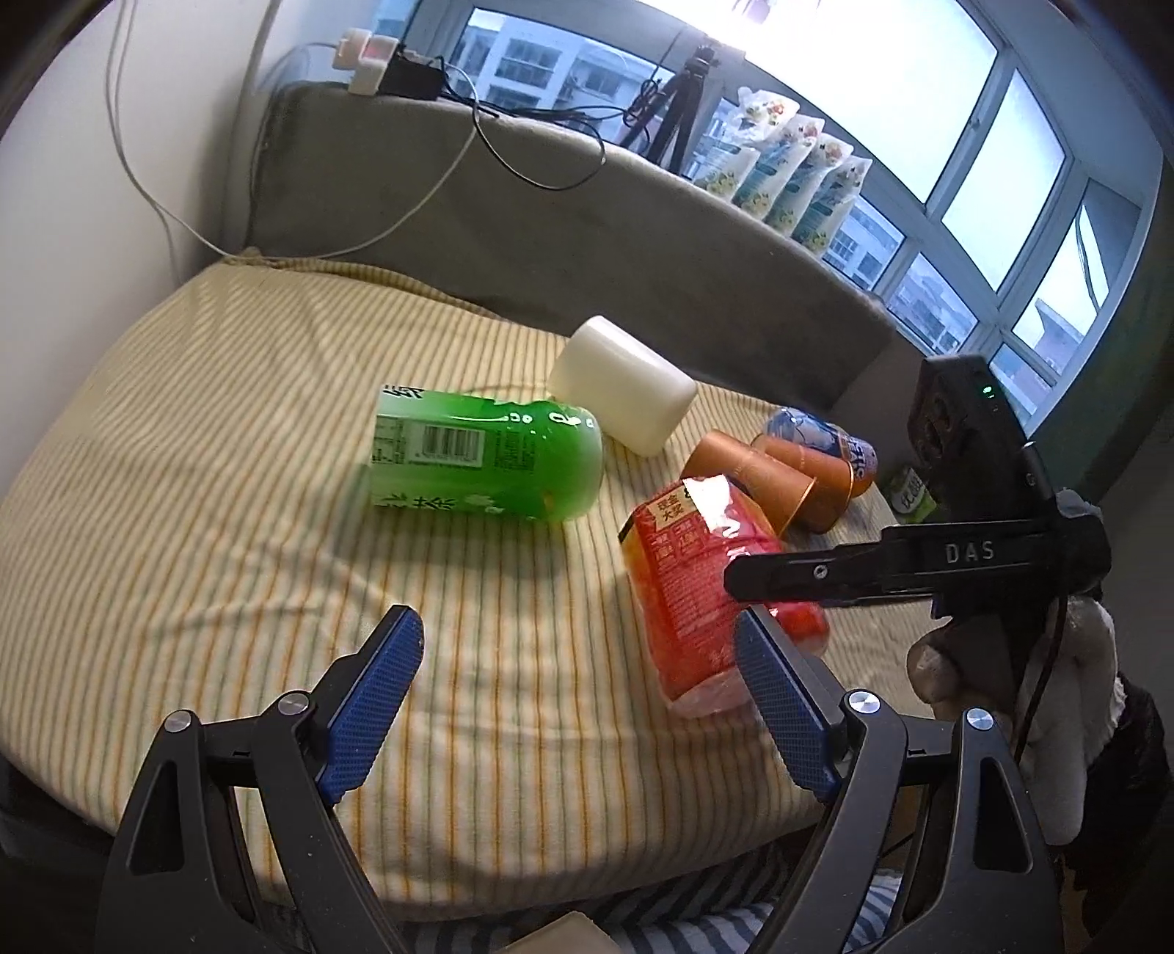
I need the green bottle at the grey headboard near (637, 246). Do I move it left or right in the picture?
Right.
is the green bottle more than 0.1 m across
No.
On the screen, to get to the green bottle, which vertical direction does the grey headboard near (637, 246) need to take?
Down.
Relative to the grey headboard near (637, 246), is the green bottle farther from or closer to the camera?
Closer.
